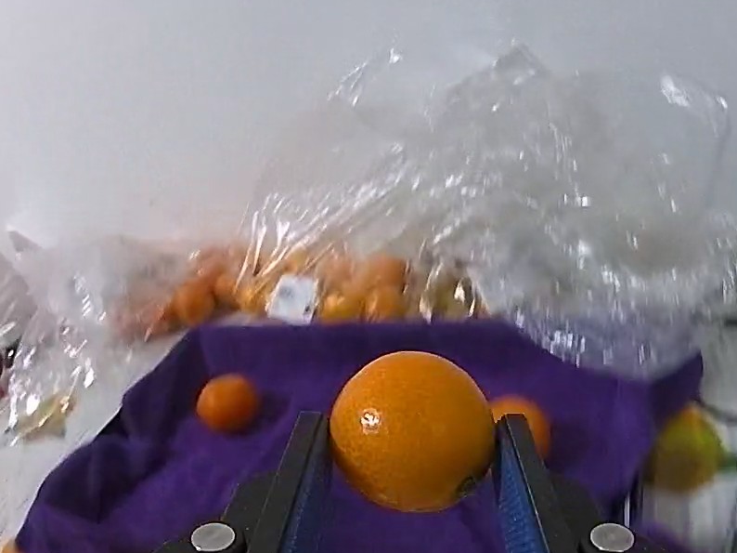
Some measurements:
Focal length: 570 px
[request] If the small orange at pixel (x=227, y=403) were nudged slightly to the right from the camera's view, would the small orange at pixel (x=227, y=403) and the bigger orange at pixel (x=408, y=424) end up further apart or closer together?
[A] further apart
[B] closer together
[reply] B
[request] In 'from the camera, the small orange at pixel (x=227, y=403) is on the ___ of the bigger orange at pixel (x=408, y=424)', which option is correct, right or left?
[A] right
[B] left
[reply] B
